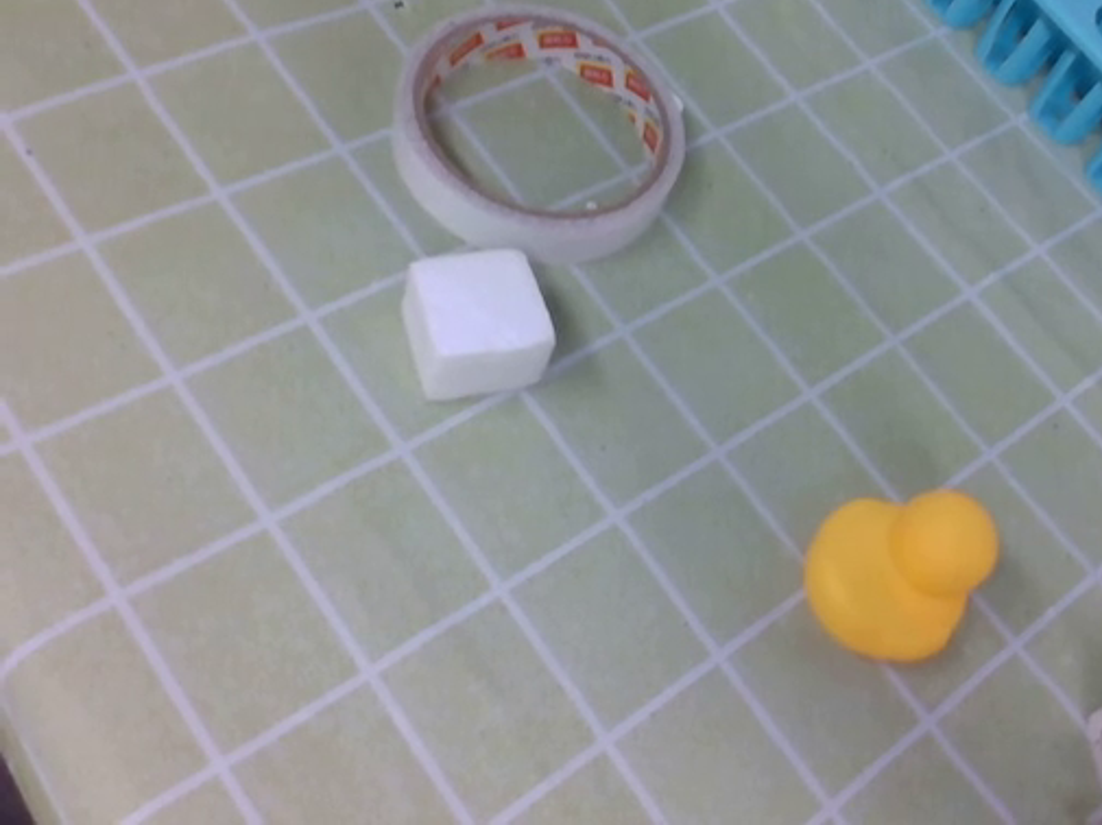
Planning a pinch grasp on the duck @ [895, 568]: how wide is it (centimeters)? 4.5 centimeters
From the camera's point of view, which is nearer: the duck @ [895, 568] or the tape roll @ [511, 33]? the duck
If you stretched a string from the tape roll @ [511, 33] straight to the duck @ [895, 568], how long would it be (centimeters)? 22.0 centimeters
